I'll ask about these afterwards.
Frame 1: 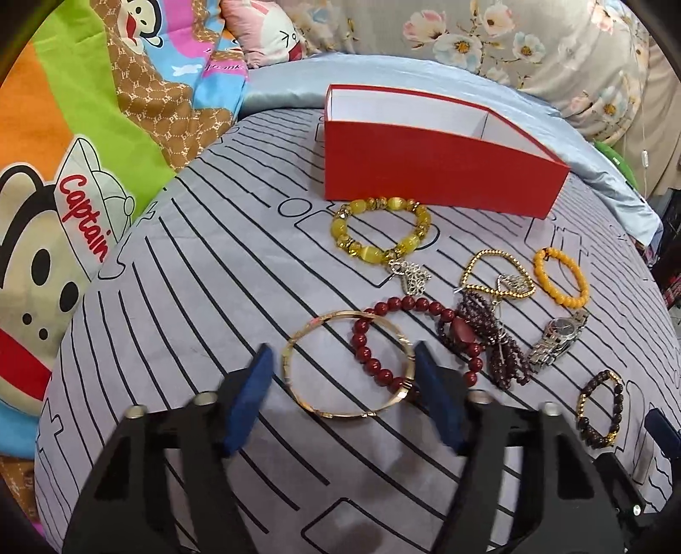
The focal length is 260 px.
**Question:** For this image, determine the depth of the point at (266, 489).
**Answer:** approximately 81 millimetres

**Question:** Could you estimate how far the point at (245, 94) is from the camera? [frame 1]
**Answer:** approximately 352 millimetres

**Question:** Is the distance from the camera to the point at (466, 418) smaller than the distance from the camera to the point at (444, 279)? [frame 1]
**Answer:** yes

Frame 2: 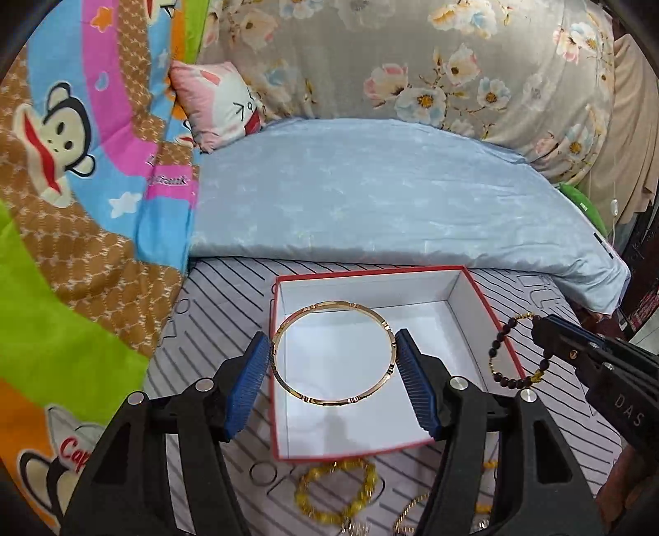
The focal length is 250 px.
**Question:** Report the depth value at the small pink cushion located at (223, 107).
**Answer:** approximately 638 millimetres

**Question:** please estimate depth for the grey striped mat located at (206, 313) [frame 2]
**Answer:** approximately 296 millimetres

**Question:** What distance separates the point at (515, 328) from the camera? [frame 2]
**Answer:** approximately 281 millimetres

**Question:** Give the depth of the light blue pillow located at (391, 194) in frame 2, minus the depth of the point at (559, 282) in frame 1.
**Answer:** 319 millimetres

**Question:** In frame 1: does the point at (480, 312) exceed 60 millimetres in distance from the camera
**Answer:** yes

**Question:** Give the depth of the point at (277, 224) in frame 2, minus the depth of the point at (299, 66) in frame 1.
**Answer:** -199 millimetres

